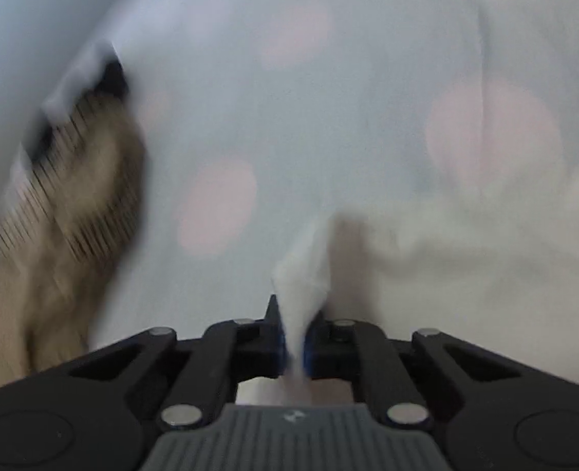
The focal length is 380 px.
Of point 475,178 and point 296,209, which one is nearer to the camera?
point 475,178

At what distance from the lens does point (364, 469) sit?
0.05 meters

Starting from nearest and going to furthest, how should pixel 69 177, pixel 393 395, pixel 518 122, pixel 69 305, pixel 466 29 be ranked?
1. pixel 393 395
2. pixel 518 122
3. pixel 466 29
4. pixel 69 305
5. pixel 69 177

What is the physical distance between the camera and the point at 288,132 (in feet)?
0.83

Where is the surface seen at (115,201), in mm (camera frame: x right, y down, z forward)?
(-144, -27, 295)

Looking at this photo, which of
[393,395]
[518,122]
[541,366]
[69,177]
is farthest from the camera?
[69,177]

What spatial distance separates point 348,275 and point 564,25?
201 millimetres

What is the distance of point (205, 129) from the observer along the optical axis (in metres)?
0.31

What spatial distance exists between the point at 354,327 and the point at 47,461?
78 mm

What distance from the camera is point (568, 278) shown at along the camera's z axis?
0.434 ft

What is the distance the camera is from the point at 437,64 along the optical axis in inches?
8.08

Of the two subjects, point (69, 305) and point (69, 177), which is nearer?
point (69, 305)

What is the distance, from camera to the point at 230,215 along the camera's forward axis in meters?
0.25

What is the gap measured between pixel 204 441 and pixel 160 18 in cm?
63.6

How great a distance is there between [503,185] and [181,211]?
0.725ft

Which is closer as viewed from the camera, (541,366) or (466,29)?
(541,366)

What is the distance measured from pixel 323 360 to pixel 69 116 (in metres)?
0.41

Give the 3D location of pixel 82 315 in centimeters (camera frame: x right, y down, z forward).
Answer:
(-16.7, 6.7, 27.6)

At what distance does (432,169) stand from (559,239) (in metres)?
0.07

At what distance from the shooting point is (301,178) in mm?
232

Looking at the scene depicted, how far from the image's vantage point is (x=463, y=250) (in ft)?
0.54

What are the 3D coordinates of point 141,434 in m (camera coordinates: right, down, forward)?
(-0.023, 0.032, 0.052)

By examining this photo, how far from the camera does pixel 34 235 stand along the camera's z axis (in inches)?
13.61
